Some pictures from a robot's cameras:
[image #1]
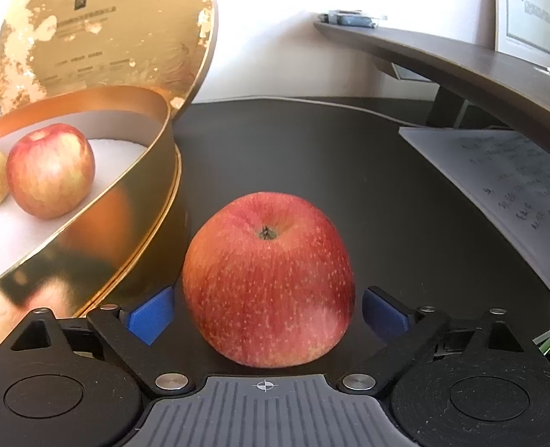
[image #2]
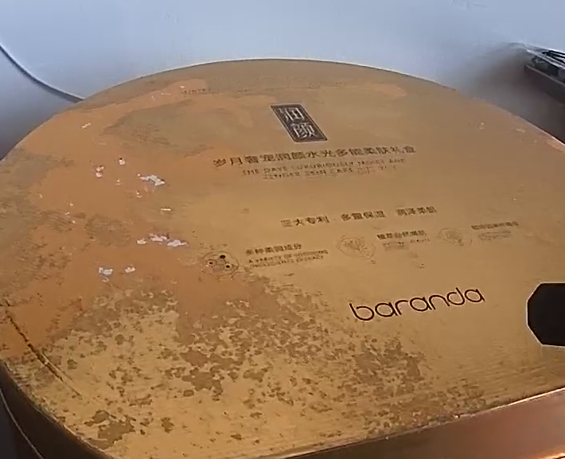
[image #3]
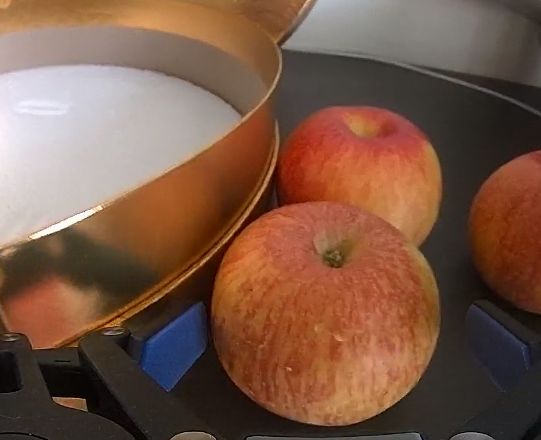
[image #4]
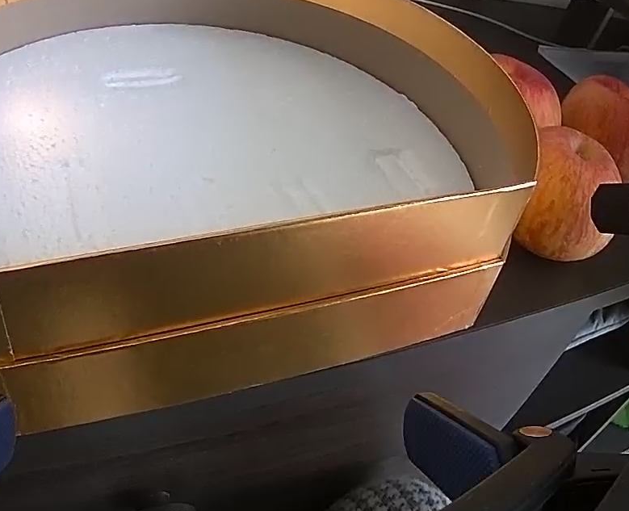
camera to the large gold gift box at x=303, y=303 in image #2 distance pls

0.224 m

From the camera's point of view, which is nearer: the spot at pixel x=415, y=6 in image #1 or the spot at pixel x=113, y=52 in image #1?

The spot at pixel x=113, y=52 in image #1

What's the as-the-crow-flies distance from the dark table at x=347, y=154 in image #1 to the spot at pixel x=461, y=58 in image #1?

0.168 m

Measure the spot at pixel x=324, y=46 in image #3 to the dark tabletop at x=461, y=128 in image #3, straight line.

0.212 m

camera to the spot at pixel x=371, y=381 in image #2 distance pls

0.198 m

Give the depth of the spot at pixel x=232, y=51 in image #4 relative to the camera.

0.419 m

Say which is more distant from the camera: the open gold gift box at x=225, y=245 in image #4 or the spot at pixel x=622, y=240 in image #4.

The spot at pixel x=622, y=240 in image #4

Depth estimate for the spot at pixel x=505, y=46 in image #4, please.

0.600 m

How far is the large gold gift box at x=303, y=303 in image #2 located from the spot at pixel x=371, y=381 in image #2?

0.042 m

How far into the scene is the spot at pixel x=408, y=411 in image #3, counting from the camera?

0.167 m

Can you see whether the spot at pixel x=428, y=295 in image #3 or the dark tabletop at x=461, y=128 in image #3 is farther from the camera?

The dark tabletop at x=461, y=128 in image #3

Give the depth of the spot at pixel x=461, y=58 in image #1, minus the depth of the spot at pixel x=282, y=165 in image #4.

-0.146 m

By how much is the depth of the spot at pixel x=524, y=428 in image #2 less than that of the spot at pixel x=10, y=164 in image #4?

0.078 m

